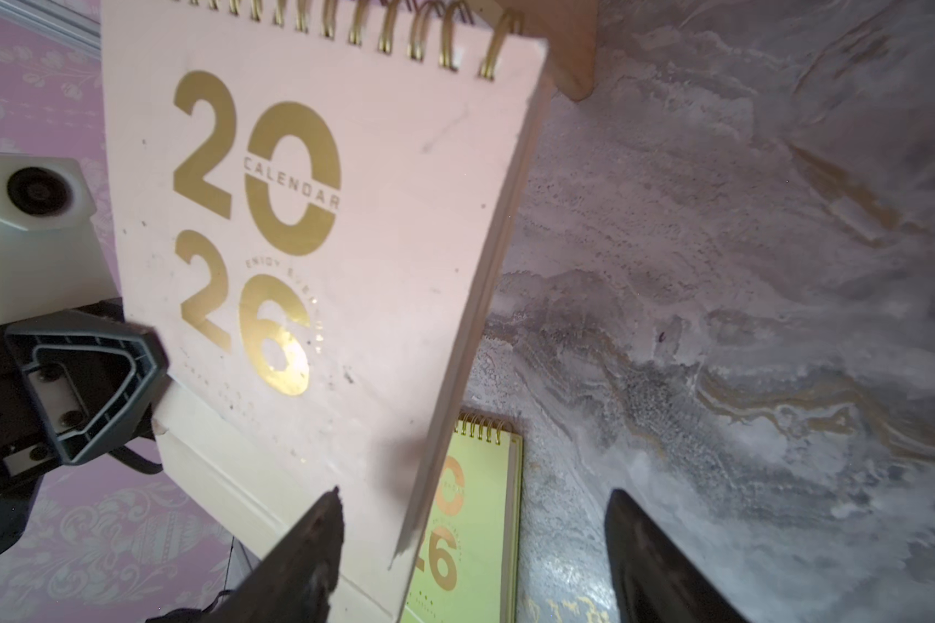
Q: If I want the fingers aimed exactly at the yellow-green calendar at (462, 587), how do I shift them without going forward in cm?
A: Aiming the tool tip at the yellow-green calendar at (462, 587) without moving forward requires 0.5 cm left and 17.5 cm down.
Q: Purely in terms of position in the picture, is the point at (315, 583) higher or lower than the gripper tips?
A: In the picture, the point at (315, 583) appears lower than the gripper tips.
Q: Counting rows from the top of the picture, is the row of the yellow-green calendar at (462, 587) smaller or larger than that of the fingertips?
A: The row number is larger for the yellow-green calendar at (462, 587).
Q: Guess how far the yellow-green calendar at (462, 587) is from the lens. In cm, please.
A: Looking through the camera, the yellow-green calendar at (462, 587) is about 24.1 cm away.
